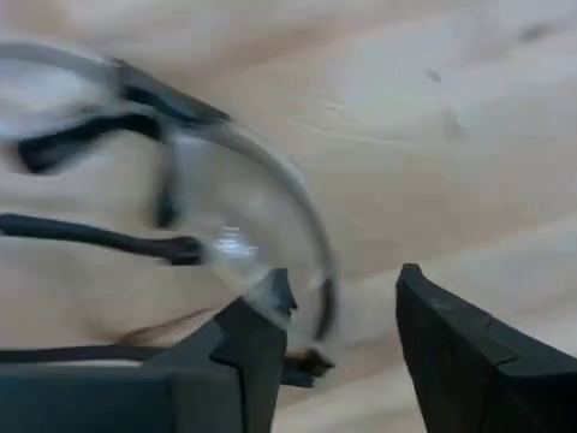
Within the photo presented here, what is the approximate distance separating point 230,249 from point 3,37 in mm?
79

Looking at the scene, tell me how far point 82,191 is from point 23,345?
6.1 cm

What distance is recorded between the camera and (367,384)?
0.15 metres

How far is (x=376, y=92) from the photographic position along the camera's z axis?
0.11m

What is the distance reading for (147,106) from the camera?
10.6 cm

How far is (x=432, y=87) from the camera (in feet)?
0.35

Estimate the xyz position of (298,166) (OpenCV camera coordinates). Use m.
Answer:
(0.003, -0.015, 0.115)

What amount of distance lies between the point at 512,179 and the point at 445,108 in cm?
3.3

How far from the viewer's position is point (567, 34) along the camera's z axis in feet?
0.34

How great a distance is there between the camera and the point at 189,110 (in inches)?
4.18

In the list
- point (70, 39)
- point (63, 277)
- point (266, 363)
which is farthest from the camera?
point (63, 277)

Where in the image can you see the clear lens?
[317,302]

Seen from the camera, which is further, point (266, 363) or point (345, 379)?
point (345, 379)

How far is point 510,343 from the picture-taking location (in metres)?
0.06

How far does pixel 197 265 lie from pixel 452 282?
8.6 centimetres

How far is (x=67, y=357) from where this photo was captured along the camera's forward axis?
129mm

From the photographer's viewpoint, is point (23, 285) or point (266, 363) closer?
point (266, 363)

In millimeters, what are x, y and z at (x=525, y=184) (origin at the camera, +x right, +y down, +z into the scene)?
(76, -10, 119)
